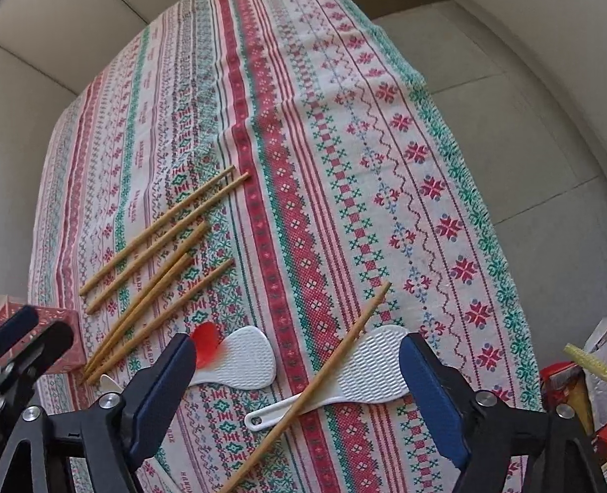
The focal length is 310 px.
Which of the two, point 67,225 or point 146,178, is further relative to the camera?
point 67,225

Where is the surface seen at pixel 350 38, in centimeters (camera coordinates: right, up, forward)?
(4.6, 20.3, 24.5)

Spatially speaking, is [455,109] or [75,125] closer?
[75,125]

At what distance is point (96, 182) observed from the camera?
1.110 ft

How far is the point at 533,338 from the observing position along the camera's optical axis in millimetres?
395

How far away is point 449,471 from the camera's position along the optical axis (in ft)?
0.477

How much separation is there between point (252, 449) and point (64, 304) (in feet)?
1.010

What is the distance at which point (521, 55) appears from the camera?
1.509 ft

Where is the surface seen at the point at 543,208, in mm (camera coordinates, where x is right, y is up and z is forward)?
(439, 74, 428)

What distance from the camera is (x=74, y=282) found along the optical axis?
0.997 feet

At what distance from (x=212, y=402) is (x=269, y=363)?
0.070 metres

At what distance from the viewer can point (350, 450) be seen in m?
0.172

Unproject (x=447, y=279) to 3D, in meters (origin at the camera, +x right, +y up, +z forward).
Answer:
(0.090, -0.020, 0.176)

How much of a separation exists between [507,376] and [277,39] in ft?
1.206

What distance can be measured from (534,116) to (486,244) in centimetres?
53.7

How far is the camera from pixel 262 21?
0.295m

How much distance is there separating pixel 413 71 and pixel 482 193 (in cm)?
35.8

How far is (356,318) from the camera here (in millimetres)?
192

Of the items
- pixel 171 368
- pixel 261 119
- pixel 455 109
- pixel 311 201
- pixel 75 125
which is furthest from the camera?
pixel 455 109

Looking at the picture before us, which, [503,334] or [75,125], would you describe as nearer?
[503,334]

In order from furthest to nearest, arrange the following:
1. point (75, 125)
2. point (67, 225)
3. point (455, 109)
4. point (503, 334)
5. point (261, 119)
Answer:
point (455, 109) > point (75, 125) > point (67, 225) > point (261, 119) > point (503, 334)

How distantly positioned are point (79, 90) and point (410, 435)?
1.363m

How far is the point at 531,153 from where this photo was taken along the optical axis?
451mm
